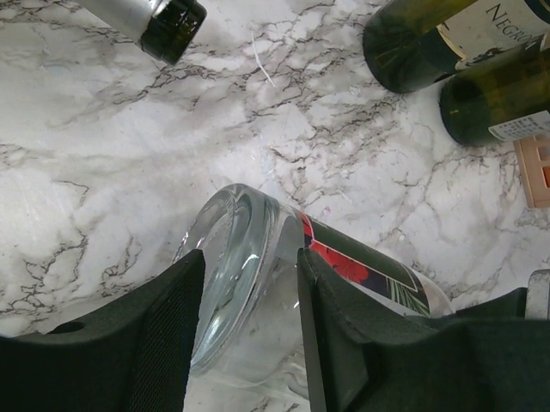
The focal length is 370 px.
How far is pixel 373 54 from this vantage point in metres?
0.296

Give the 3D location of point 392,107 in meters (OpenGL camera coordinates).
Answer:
(0.098, 0.082, -0.312)

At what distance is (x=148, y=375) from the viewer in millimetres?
81

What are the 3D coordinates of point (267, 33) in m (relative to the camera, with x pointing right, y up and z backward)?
(-0.005, 0.121, -0.262)

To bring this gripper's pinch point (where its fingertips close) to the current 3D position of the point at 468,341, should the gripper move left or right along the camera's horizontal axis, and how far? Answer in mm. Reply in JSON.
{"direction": "right", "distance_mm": 29}

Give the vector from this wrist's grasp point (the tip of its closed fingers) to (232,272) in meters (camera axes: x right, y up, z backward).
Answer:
(-0.008, -0.007, -0.008)

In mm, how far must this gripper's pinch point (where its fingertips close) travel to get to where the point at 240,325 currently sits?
32

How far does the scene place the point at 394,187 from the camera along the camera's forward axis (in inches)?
12.02

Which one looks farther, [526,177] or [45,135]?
[526,177]

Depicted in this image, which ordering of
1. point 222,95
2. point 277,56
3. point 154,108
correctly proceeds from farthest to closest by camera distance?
point 277,56 → point 222,95 → point 154,108

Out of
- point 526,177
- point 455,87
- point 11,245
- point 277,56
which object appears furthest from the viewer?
point 526,177

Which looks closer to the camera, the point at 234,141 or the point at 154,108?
the point at 154,108

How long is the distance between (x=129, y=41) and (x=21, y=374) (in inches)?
8.51

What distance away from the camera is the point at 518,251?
1.240ft

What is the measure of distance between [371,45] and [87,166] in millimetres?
228

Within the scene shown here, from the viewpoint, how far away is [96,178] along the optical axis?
0.662 ft

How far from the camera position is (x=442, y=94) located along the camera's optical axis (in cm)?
34.1

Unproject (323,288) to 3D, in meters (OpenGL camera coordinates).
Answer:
(0.013, -0.023, -0.102)

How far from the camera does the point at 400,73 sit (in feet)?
0.953

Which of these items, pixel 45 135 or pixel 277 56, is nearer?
pixel 45 135

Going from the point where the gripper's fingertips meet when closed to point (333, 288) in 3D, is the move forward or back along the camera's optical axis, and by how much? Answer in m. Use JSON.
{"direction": "back", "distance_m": 0.048}

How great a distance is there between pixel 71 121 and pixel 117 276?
3.46 inches

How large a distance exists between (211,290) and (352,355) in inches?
3.87

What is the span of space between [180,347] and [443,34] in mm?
247

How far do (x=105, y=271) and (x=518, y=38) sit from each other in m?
0.278

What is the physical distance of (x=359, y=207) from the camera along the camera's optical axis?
28.7 cm

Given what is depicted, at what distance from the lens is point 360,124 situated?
0.294 metres
